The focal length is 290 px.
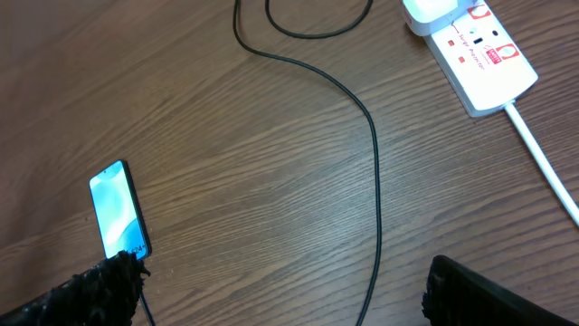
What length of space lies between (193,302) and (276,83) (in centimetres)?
30.7

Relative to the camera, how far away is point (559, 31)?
303 millimetres

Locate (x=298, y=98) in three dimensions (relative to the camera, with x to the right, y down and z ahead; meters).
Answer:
(0.016, -0.083, 0.384)

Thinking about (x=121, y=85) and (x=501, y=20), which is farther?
(x=121, y=85)

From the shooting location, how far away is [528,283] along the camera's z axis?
0.270 metres

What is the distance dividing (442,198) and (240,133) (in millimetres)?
259

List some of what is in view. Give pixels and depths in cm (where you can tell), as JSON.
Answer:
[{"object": "socket", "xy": [481, 60], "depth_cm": 29.7}, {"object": "cable", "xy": [375, 181]}, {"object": "thick white cord", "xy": [545, 167]}]

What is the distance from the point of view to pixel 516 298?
0.066 m

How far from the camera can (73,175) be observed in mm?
491

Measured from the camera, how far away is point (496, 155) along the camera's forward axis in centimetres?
29.9

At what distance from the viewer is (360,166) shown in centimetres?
34.1

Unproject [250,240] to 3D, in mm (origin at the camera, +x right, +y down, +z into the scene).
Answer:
(-46, 98, 368)

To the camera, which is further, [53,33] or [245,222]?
[53,33]

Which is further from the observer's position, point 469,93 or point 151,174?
point 151,174

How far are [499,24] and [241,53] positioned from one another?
1.033 ft

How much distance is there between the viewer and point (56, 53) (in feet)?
1.883

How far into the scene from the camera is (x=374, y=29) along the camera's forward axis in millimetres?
369

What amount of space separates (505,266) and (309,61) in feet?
1.032
